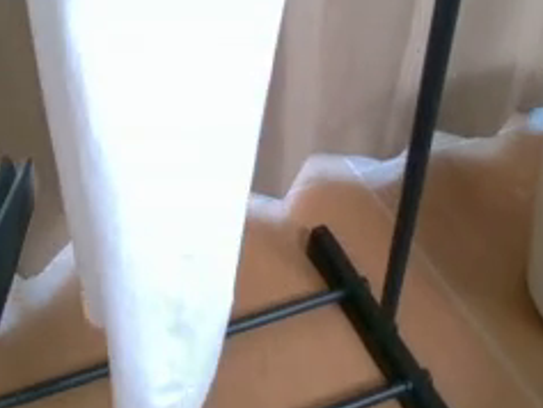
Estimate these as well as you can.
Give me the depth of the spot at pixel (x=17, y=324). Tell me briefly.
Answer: About 1035 millimetres from the camera.
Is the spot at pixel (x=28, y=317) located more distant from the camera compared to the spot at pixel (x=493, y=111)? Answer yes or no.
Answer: no
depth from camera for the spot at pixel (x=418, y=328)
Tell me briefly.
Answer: Looks like 1040 millimetres.
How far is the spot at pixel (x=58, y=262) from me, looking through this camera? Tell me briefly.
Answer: 1078 millimetres.
